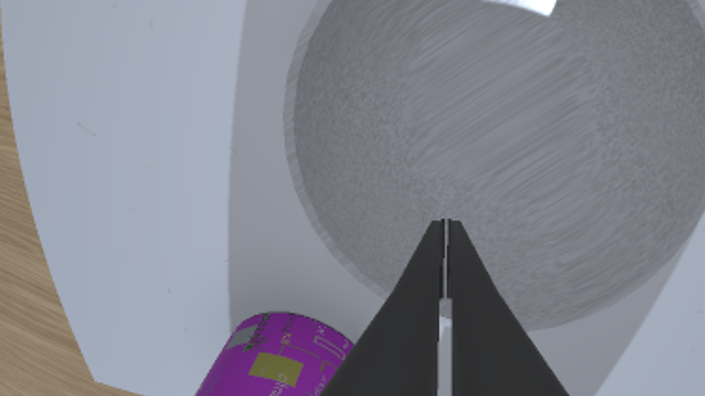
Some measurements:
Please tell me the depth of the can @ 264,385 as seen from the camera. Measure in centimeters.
Around 17 cm
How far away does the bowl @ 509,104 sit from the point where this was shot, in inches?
Around 6 in
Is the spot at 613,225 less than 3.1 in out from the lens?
No
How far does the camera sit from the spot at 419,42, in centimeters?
Around 15 cm
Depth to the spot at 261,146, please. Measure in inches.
Around 7 in
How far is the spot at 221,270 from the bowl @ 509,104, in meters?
Around 0.14 m
